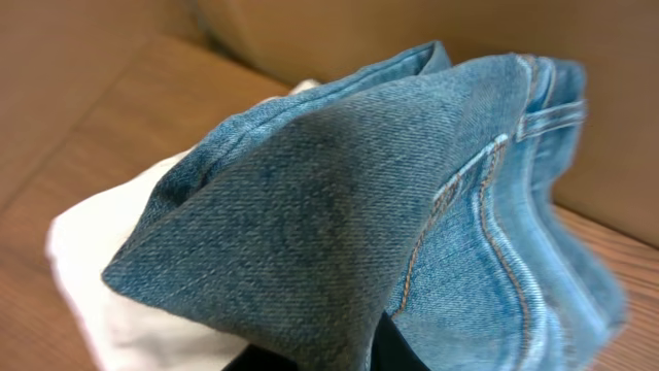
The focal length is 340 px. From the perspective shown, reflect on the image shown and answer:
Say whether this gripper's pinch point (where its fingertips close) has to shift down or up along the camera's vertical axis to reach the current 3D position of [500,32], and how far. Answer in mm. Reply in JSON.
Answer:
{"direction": "up", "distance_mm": 120}

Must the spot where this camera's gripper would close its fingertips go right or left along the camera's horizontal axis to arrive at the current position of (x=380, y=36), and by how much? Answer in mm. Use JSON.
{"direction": "right", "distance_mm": 36}

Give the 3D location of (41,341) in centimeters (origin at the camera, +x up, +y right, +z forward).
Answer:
(-13.1, -24.3, 27.9)

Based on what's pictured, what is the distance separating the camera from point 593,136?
0.21 meters

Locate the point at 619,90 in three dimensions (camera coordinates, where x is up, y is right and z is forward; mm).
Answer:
(51, 152, 174)

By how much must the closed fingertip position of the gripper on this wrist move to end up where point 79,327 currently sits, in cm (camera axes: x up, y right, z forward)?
(-8.6, -21.2, 18.5)

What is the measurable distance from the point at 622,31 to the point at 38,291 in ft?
1.47

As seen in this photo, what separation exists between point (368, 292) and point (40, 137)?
388 mm

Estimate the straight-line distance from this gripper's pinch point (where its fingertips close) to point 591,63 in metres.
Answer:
0.18

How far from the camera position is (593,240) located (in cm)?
28.4

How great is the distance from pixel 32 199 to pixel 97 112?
0.10 meters

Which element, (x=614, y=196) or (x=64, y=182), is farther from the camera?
(x=64, y=182)

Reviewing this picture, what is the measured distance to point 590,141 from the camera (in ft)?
0.70

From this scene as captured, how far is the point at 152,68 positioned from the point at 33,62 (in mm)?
109

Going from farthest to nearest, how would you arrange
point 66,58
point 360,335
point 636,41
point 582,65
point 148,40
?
point 148,40 > point 66,58 > point 582,65 > point 636,41 > point 360,335

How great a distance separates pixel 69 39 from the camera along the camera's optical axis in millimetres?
299

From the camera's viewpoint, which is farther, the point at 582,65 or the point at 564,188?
the point at 564,188

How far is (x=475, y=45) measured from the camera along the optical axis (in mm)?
202

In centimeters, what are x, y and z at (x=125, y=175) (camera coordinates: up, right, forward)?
(1.1, -20.5, 33.1)

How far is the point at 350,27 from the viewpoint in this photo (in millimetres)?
242

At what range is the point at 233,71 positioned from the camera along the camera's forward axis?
1.209 ft

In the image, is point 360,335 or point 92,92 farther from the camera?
point 92,92

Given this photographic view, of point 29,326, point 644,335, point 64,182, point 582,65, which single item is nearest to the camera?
point 582,65

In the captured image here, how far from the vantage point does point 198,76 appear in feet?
1.21

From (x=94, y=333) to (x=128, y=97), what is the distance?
242mm

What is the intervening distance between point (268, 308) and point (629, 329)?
0.33 metres

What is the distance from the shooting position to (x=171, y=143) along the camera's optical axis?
0.34 m
